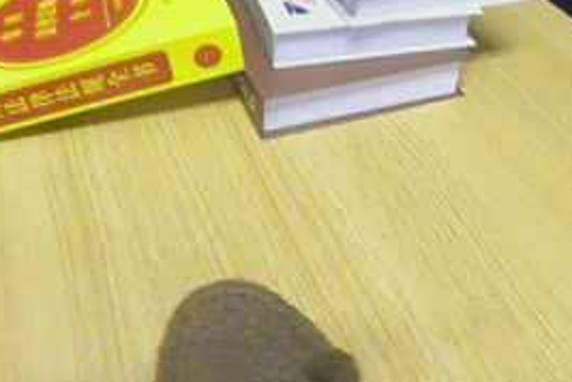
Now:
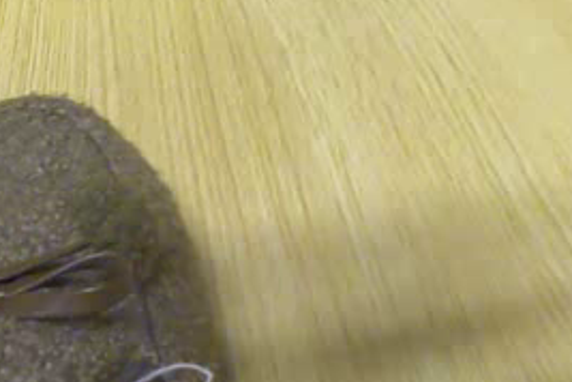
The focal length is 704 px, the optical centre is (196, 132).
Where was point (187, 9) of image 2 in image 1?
[254, 173]
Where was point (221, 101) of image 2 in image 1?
[310, 258]
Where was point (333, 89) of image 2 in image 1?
[386, 245]
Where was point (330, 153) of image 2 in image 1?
[398, 296]
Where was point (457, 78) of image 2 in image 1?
[468, 232]
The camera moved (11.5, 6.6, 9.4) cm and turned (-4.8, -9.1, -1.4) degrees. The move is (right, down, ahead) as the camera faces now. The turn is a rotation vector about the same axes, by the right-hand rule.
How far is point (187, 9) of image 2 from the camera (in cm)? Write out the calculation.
Match in image 1: (254, 173)
Lens distortion: too large to triangulate
Estimated depth ≈ 35.3 cm
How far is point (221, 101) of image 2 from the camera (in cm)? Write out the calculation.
Match in image 1: (310, 258)
Lens distortion: too large to triangulate
Estimated depth ≈ 28.7 cm
